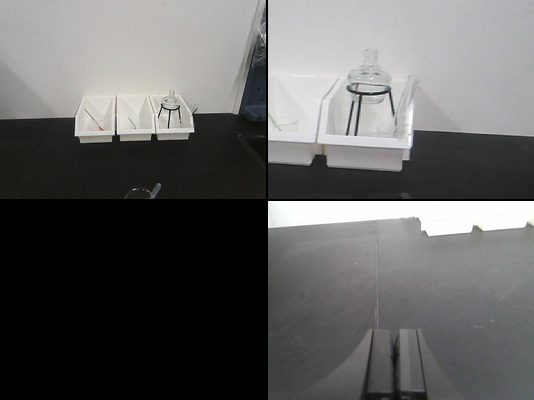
Please report the distance between the lens and point (432, 85). [centimetres]
84.2 centimetres.
Say which is nearer to the lens: point (315, 76) or point (314, 136).
Point (314, 136).
Which of these two is further from the camera: point (464, 96), point (388, 120)?
Point (464, 96).
